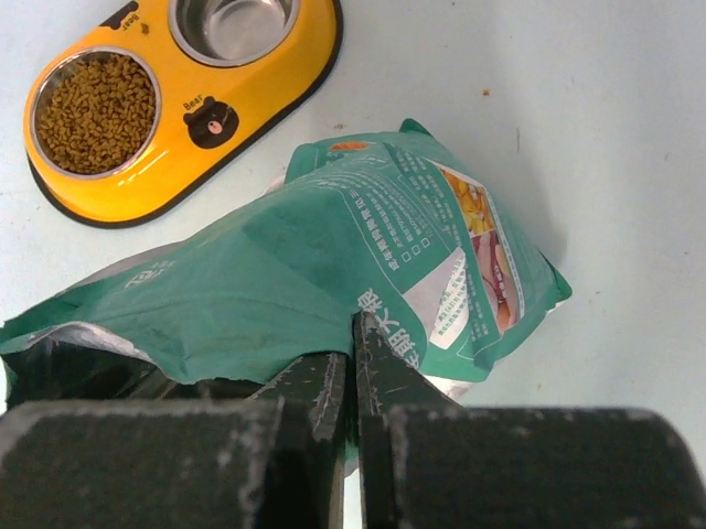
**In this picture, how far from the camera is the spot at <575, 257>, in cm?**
44.7 centimetres

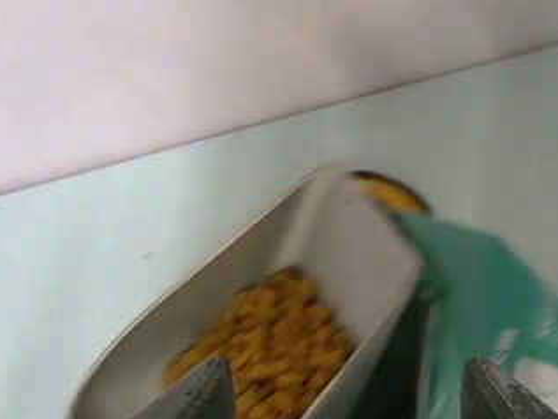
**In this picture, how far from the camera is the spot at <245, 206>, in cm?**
80.9 centimetres

